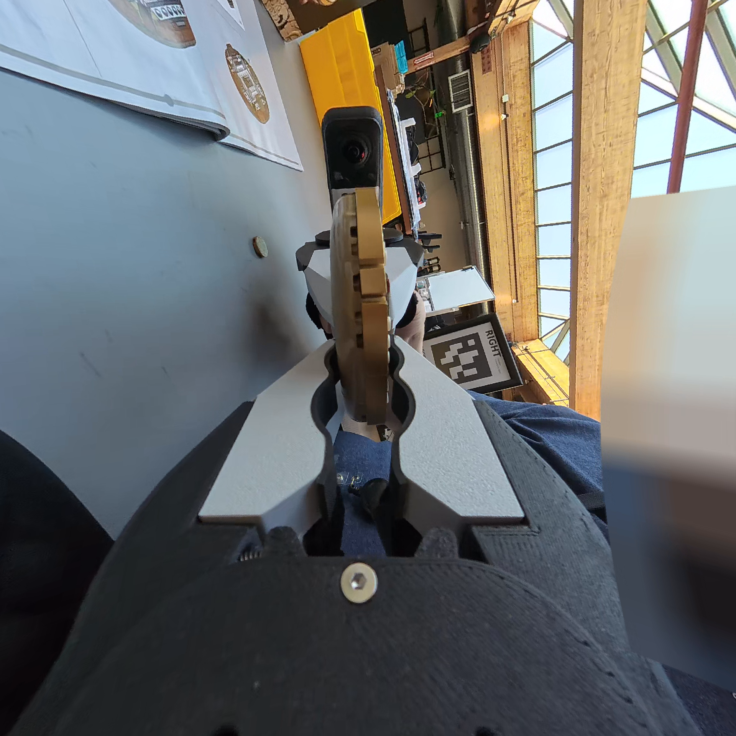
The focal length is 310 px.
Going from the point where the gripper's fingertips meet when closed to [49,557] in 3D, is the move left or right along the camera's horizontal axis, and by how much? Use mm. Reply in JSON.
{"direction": "left", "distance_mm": 76}

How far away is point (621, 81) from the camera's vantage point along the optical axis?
3.268 meters

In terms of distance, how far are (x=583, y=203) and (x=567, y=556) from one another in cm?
501.0

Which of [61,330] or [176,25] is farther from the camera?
[176,25]

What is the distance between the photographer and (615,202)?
3.753 meters

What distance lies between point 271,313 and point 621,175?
5.067 metres

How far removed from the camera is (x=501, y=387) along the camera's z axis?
0.881 m

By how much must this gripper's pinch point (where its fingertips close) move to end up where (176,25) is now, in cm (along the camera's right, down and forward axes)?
(-10.1, -16.8, 1.1)

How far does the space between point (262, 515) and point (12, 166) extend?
0.440ft

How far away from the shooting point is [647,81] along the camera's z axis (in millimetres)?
4592

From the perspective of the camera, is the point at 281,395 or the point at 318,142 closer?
the point at 281,395

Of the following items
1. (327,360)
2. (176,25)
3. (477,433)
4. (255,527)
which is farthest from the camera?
(176,25)

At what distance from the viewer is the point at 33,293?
97 millimetres

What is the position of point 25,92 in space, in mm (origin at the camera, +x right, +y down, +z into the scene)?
(-116, -93, 104)

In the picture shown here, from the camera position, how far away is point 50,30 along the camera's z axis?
4.48 inches

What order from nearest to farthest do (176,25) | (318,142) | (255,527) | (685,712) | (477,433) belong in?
(685,712) < (255,527) < (477,433) < (176,25) < (318,142)

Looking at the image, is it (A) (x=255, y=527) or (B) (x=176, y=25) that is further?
(B) (x=176, y=25)

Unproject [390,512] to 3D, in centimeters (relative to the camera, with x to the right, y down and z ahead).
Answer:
(1.7, 11.0, 23.5)

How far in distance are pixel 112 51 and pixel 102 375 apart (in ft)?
0.468

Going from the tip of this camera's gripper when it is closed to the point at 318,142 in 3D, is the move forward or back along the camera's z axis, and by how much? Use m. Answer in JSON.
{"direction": "forward", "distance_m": 0.341}

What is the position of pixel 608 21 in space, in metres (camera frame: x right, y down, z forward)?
(2.405, -3.472, 3.092)

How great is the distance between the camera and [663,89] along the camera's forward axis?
4.470 metres

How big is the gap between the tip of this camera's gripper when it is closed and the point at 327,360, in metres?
0.042

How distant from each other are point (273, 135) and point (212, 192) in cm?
17.0

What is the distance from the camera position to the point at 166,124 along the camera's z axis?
0.547 feet

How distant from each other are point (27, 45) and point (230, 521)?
0.174 metres

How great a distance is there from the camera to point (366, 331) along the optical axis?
100 millimetres
